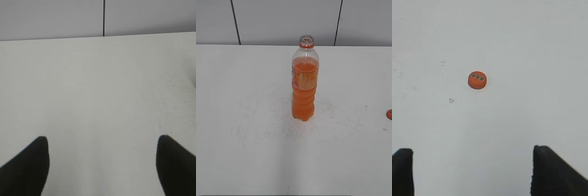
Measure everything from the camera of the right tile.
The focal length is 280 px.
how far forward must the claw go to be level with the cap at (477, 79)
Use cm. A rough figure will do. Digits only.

30

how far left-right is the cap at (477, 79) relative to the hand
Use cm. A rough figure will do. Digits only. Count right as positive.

1

